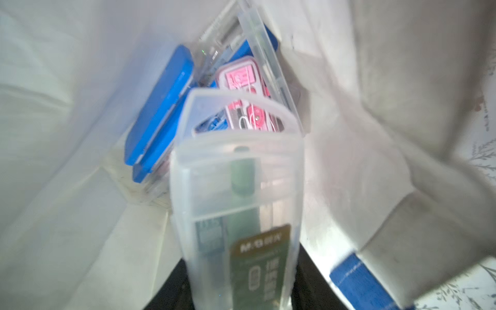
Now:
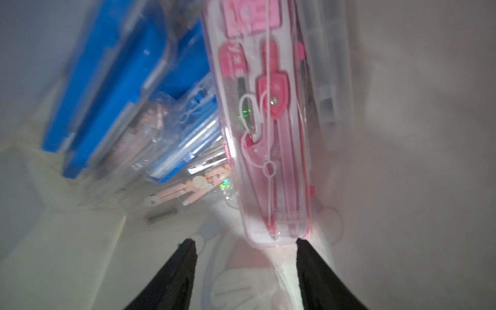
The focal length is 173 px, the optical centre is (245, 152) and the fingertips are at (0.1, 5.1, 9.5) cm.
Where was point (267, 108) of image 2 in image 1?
[254, 122]
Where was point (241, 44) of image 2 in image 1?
[236, 92]
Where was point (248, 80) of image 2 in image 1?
[242, 109]
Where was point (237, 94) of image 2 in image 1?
[237, 117]
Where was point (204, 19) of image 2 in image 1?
[217, 84]
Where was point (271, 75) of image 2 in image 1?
[253, 105]
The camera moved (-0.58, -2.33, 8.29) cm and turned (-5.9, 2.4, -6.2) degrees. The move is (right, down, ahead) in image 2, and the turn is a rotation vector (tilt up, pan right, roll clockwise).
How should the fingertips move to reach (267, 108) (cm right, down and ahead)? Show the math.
In image 1: (254, 122)
Lens distortion: small
Without the rotation = (254, 122) rotated by (5.9, -2.4, 6.2) degrees = (251, 104)
Disparity in x = 251 - 267 = -16 px
Pixels from centre = 251 - 245 = 6 px
Depth = (focal length * move right - pixels from centre * move ahead) / disparity = (173 * (-0.58) - 6 * 8.29) / (-16) = (-100.34 - 49.74) / (-16) = -150.08 / (-16) = 9.4 cm
Right of the camera: about 1.2 cm
Down from the camera: about -2.2 cm
From the fingertips = (right, down, depth) - fingertips = (1.2, -2.2, 9.4) - (0.1, 5.1, 9.5) = (1.1, -7.3, -0.1) cm
Is that point where the fingertips would close? no
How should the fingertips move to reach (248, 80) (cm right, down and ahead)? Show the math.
In image 1: (242, 109)
Lens distortion: small, but non-square pixels can throw off triangulation
Depth: about 9.8 cm
Right of the camera: about 0.1 cm
Down from the camera: about -3.8 cm
From the fingertips = (right, down, depth) - fingertips = (0.1, -3.8, 9.8) - (0.1, 5.1, 9.5) = (0.0, -8.9, 0.3) cm
Is that point where the fingertips would close? no
